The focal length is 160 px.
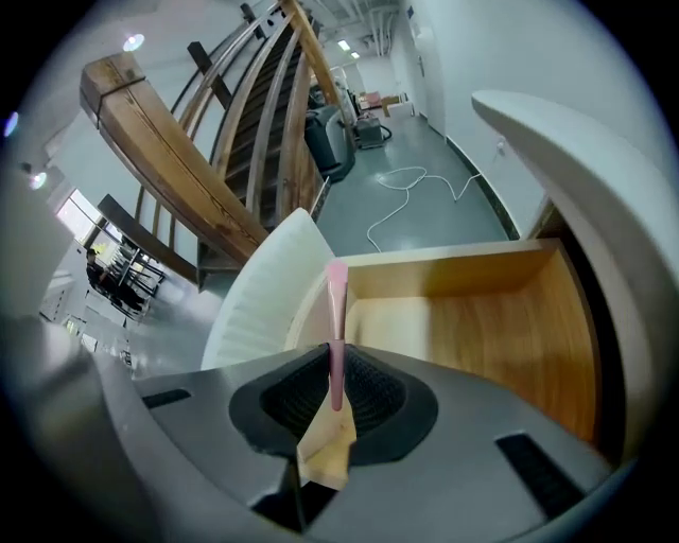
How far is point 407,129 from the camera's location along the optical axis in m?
1.958

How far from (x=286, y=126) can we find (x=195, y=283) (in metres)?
1.712

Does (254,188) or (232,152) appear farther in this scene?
(232,152)

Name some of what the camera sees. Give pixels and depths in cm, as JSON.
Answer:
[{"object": "open drawer", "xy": [476, 330], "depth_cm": 17.9}]

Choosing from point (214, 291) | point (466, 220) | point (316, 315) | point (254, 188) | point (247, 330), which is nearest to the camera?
point (247, 330)

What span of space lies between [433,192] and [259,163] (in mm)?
1167

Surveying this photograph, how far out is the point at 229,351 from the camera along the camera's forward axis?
0.100 metres

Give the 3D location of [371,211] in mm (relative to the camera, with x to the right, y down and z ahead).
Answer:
(246, -422, 1153)

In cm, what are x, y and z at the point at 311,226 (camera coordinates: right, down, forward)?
(-2.8, -4.3, 16.2)

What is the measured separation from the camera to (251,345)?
119mm

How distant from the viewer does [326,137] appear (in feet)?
3.958

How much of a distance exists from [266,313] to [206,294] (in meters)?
1.747

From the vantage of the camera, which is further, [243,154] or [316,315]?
[243,154]

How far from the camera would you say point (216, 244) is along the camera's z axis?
1.630ft

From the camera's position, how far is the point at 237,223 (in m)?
0.495

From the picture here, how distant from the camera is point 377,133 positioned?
1.624m

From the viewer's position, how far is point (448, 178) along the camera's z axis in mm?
1081

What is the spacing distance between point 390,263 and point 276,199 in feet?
3.222
